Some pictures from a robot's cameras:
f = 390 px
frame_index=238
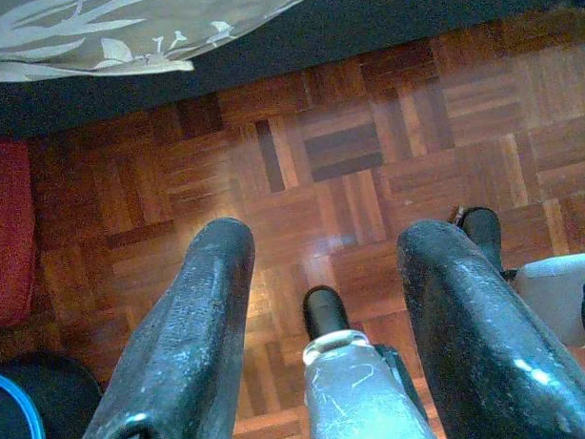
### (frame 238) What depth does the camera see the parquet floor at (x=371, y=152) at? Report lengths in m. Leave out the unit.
0.676

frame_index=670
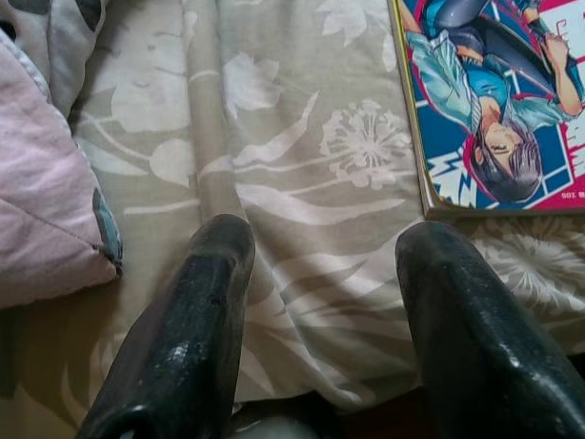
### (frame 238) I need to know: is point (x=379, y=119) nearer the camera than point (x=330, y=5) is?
nope

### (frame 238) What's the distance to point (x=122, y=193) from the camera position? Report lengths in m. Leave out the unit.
0.693

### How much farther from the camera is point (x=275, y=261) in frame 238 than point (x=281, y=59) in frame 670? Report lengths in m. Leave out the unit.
0.437

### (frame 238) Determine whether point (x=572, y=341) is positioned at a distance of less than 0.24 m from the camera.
nope

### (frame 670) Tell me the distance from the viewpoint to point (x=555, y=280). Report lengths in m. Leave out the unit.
0.233

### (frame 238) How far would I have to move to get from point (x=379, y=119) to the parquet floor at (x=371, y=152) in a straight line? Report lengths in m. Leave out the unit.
0.058

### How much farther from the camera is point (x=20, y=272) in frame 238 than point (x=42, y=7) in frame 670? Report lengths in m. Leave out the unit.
0.454

